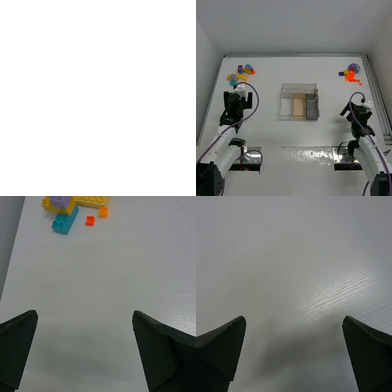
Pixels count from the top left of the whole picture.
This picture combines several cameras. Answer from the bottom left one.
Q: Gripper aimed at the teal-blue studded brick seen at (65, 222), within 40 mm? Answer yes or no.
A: no
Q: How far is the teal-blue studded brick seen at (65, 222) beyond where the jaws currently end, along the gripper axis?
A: 236 mm
